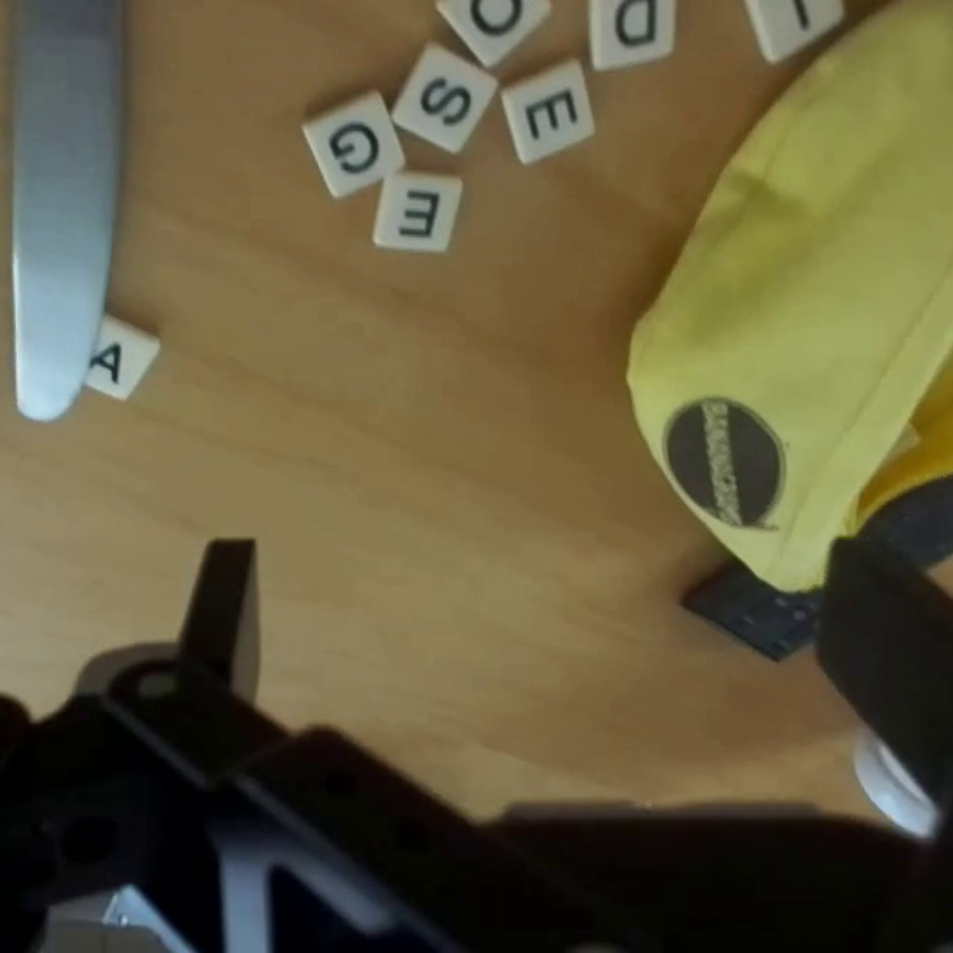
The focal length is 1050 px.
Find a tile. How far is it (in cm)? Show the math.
Location: (447, 96)
Endpoints: (424, 137), (465, 60)
Size in the image = √((465 - 424)² + (137 - 60)²) = 87 px
Real size ≈ 1.8 cm
Depth = focal length · real size / size in the image = 1050 · 1.8 / 87 = 21.7 cm
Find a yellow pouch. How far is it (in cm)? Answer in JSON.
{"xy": [893, 323], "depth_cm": 24.1}
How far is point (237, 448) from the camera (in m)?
0.288
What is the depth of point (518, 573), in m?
0.340
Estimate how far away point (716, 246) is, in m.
0.260
